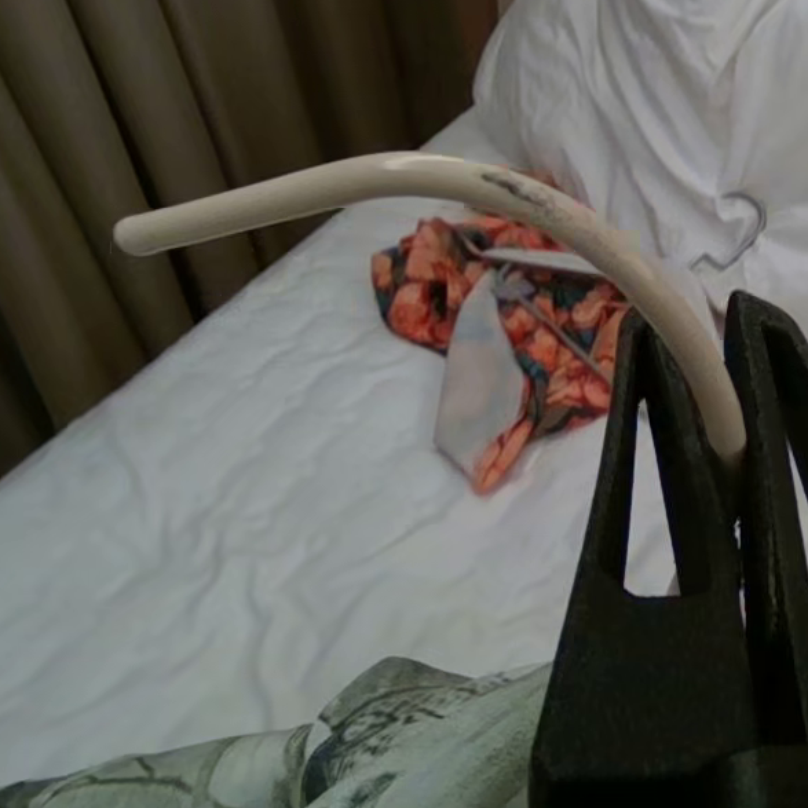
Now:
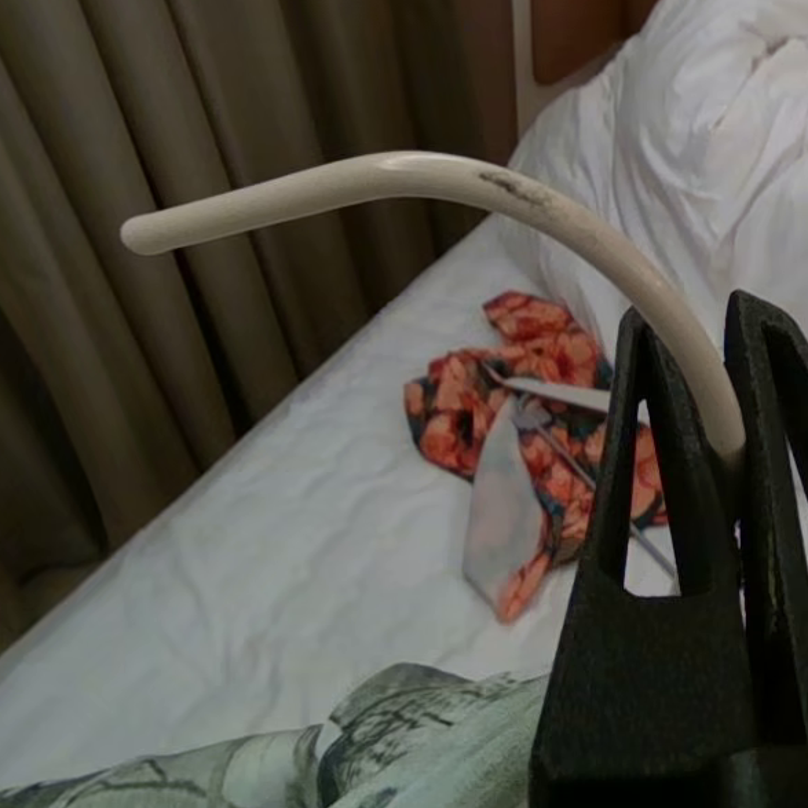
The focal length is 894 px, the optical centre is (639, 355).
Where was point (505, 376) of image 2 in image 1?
[484, 247]
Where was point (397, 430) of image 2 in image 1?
[364, 307]
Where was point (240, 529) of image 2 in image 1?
[186, 408]
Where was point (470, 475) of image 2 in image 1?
[443, 348]
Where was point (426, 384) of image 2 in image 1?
[394, 255]
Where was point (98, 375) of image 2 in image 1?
[48, 284]
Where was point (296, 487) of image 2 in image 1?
[250, 365]
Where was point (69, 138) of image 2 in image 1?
[5, 15]
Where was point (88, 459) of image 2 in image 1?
[42, 379]
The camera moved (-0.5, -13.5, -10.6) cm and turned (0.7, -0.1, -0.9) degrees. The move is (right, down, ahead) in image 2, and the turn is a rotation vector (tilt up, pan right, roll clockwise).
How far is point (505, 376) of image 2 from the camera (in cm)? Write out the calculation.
Match in image 1: (484, 247)
Lens distortion: small
Corrected for the turn = (484, 247) rotated by (-0.7, 0.1, 0.9) degrees = (487, 256)
Parallax in y = 256 − 376 = -120 px
Pixels from centre = 256 − 355 = -99 px
Depth = (focal length × move down − pixels from centre × move ahead) ÷ parallax = (894 × (-13.5) − (-99) × (-10.6)) ÷ (-120) = (-12069 − 1049.4) ÷ (-120) = -13118.4 ÷ (-120) = 109.3 cm
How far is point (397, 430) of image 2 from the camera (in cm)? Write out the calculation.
Match in image 1: (364, 307)
Lens distortion: small
Corrected for the turn = (364, 307) rotated by (-0.7, 0.1, 0.9) degrees = (367, 314)
Parallax in y = 314 − 430 = -116 px
Pixels from centre = 314 − 355 = -41 px
Depth = (focal length × move down − pixels from centre × move ahead) ÷ parallax = (894 × (-13.5) − (-41) × (-10.6)) ÷ (-116) = (-12069 − 434.6) ÷ (-116) = -12503.6 ÷ (-116) = 107.8 cm
